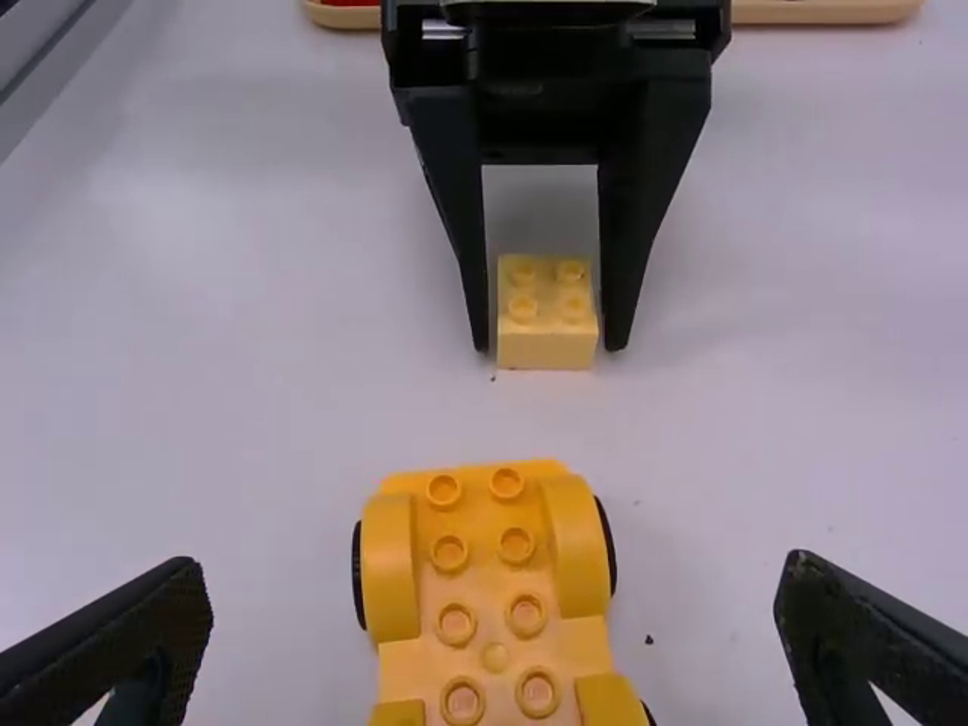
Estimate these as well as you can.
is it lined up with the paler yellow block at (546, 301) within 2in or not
yes
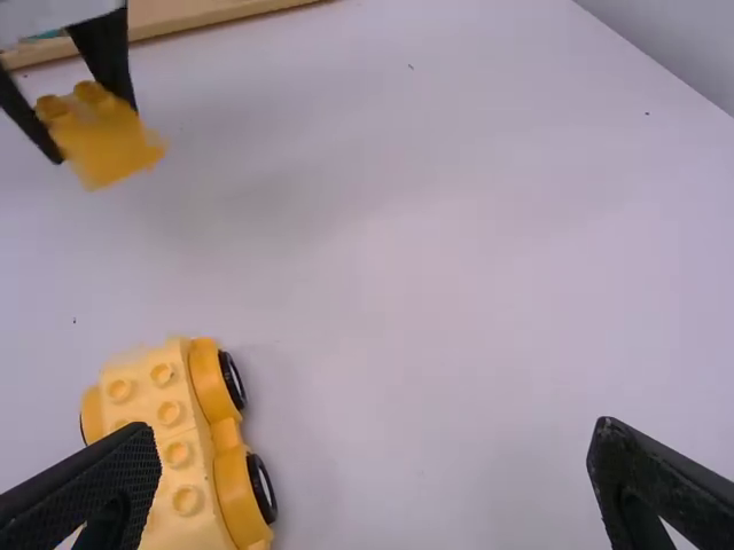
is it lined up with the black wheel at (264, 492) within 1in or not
no
